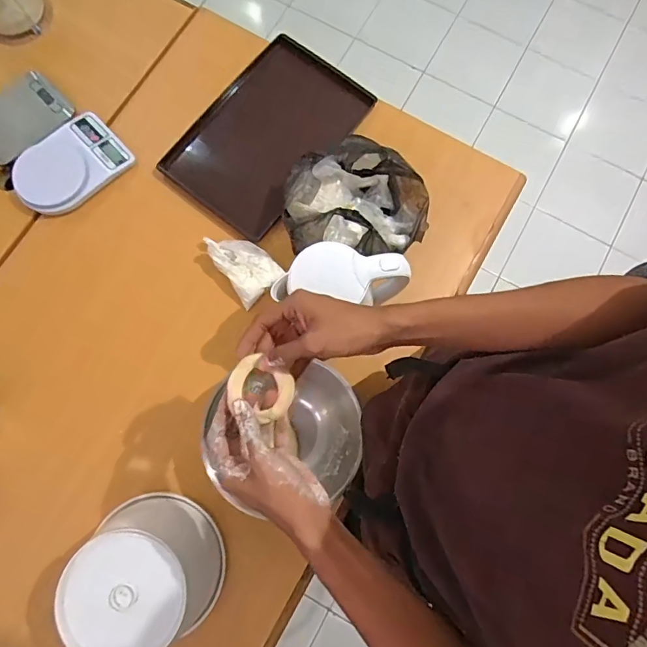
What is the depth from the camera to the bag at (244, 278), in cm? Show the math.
Edges: (204, 237), (261, 296)
Actual span across the view ≈ 14.4 cm
Span in pixels = √((261 − 204)² + (296 − 237)²) = 82 px
Focal length ≈ 460 px
Distance from the camera = focal length × actual span / span in pixels = 460 × 14.4 / 82 = 80.8 cm
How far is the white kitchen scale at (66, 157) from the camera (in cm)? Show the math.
Edges: (21, 202), (113, 132)
Actual span across the view ≈ 21.1 cm
Span in pixels = √((113 − 21)² + (202 − 132)²) = 116 px
Distance from the camera = focal length × actual span / span in pixels = 460 × 21.1 / 116 = 83.7 cm
